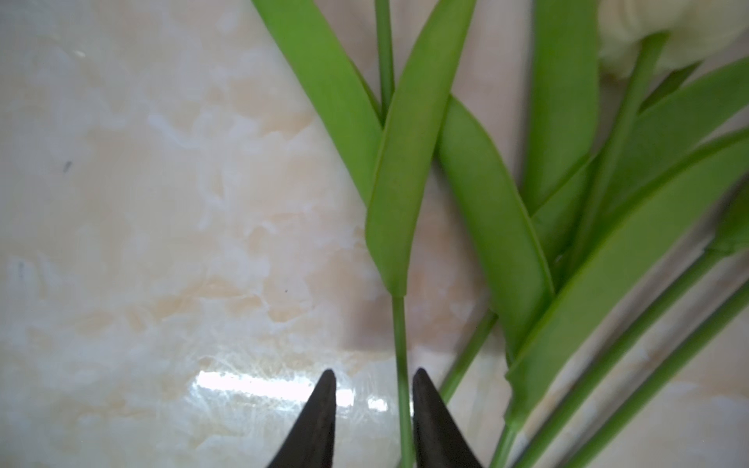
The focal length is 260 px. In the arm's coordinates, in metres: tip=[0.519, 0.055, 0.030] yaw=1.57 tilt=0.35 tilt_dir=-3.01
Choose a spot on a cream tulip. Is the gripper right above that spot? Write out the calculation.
Cream tulip: at (625, 16)
Where the gripper would land: (371, 359)
Gap right in the picture ≈ 0.069 m
Gap up in the picture ≈ 0.107 m
Picture right, in the arm's axes = (cos(yaw), sin(yaw)) = (cos(1.57), sin(1.57)) = (0.001, 1.000)
Picture up, in the arm's axes = (-sin(yaw), cos(yaw)) = (-1.000, 0.001)
Move = gap right * picture right + gap up * picture up = 0.069 * (0.001, 1.000) + 0.107 * (-1.000, 0.001) = (-0.107, 0.069) m
Target = tip + move = (0.519, 0.055) + (-0.107, 0.069) = (0.412, 0.124) m
Distance to move = sqrt((-0.107)^2 + 0.069^2) = 0.127 m
Lined up (within 0.02 m)? 0.127 >= 0.02, so no
